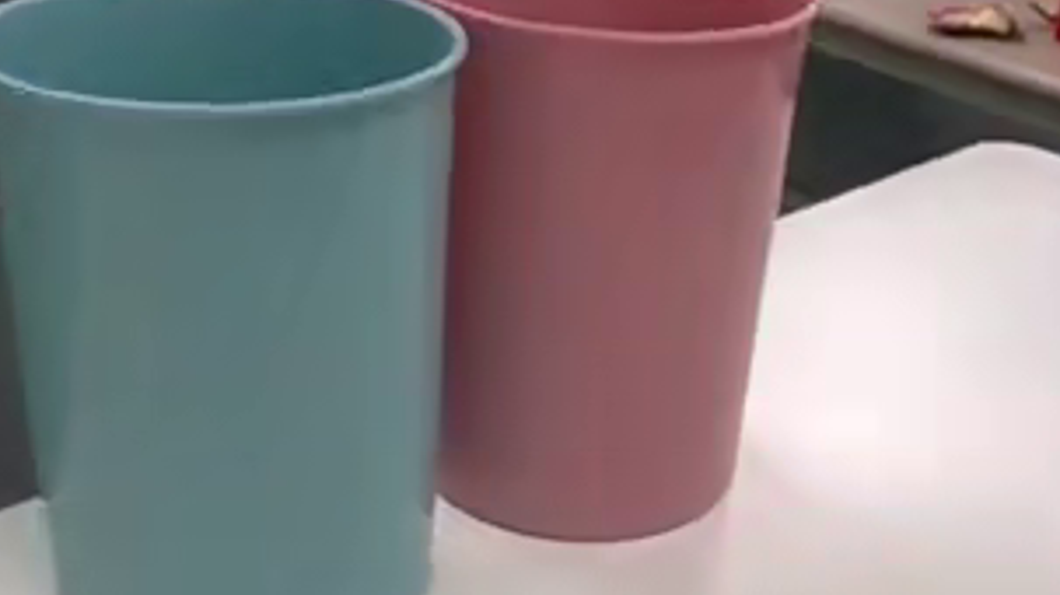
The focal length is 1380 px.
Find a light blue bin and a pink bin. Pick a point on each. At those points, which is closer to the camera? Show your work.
Light blue bin: pixel (222, 257), depth ≈ 41.1 cm
Pink bin: pixel (617, 166), depth ≈ 50.4 cm
Comparison: 41.1 < 50.4
Answer: light blue bin
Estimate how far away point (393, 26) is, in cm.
51.0
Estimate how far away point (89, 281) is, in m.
0.419
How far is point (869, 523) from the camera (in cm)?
61.3
